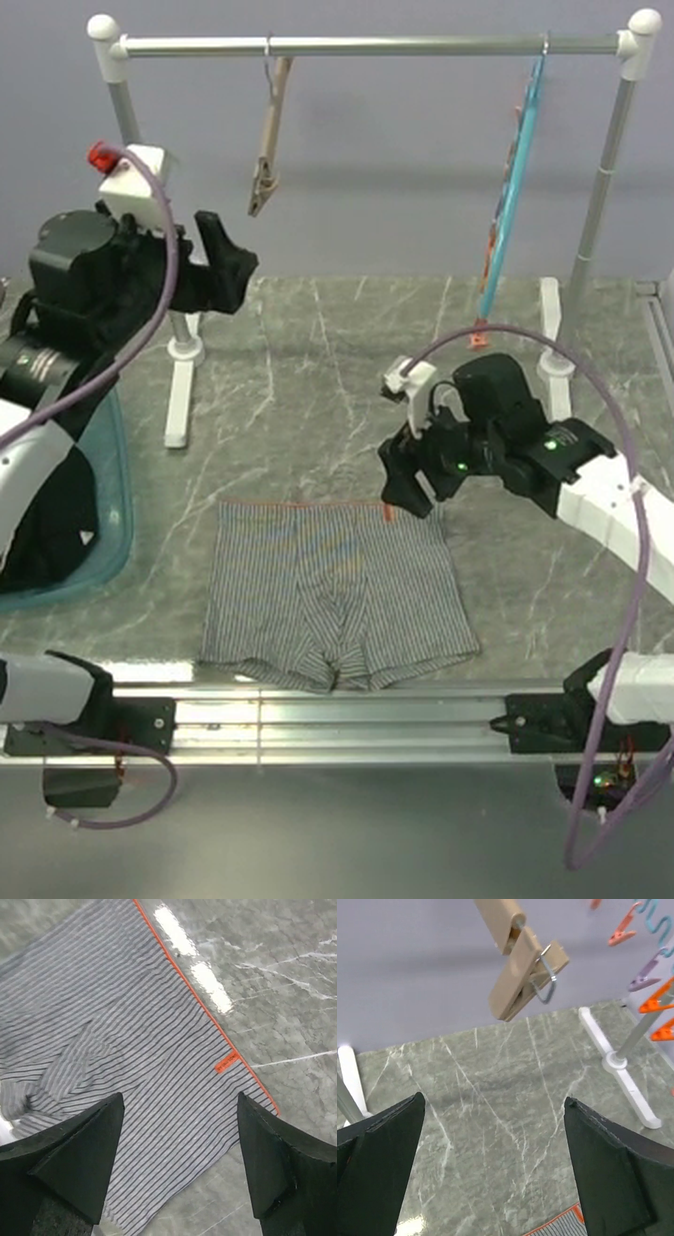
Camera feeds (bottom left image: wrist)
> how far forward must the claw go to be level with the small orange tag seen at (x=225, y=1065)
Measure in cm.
11.4 centimetres
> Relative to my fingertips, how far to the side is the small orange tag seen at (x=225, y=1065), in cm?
4.5 centimetres to the right
